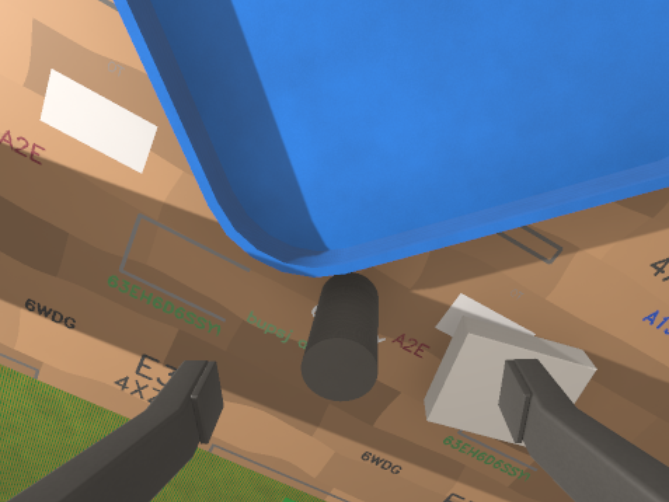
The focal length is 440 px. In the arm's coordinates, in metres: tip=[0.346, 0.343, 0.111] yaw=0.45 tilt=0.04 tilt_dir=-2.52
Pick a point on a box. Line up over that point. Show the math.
Box: pixel (480, 373)
Where the gripper would land: (370, 230)
Offset right in the picture: about 0.068 m
Offset up in the picture: about -0.085 m
Picture right, in the arm's axes = (cos(yaw), sin(yaw)) = (cos(0.45), sin(0.45)) = (0.900, 0.435)
Picture up, in the arm's axes = (-sin(yaw), cos(yaw)) = (-0.435, 0.900)
Move = offset right * picture right + offset up * picture up = 0.068 * (0.900, 0.435) + (-0.085) * (-0.435, 0.900) = (0.098, -0.047) m
New position = tip + move = (0.346, 0.343) + (0.098, -0.047) = (0.444, 0.296) m
Length of the move = sqrt(0.098^2 + (-0.047)^2) = 0.109 m
Lined up to begin with (within 0.02 m)? 0.109 >= 0.02, so no
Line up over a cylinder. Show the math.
Cylinder: pixel (344, 340)
Where the gripper would land: (370, 230)
Offset right in the picture: about -0.011 m
Offset up in the picture: about -0.029 m
Picture right, in the arm's axes = (cos(yaw), sin(yaw)) = (cos(0.45), sin(0.45)) = (0.900, 0.435)
Picture up, in the arm's axes = (-sin(yaw), cos(yaw)) = (-0.435, 0.900)
Move = offset right * picture right + offset up * picture up = -0.011 * (0.900, 0.435) + (-0.029) * (-0.435, 0.900) = (0.003, -0.031) m
New position = tip + move = (0.346, 0.343) + (0.003, -0.031) = (0.349, 0.312) m
Length of the move = sqrt(0.003^2 + (-0.031)^2) = 0.031 m
Lined up to begin with (within 0.02 m)? 0.031 >= 0.02, so no
